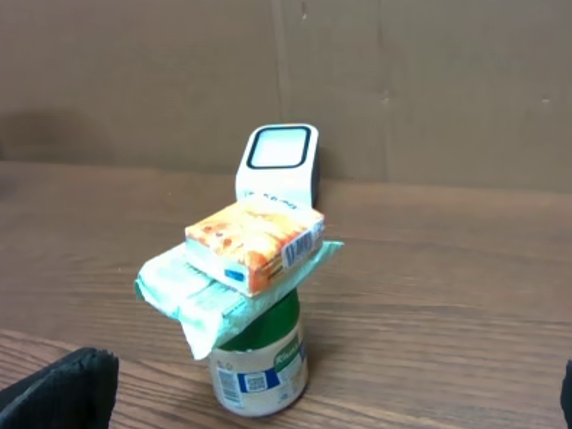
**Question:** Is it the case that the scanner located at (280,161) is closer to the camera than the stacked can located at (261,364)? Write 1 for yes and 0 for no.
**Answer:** 0

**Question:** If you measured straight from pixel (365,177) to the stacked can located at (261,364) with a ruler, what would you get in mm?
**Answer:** 409

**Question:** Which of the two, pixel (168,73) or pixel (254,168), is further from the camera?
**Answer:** pixel (168,73)

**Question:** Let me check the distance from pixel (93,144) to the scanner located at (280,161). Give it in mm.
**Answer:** 451

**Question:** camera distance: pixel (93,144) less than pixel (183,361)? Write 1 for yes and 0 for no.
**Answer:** 0

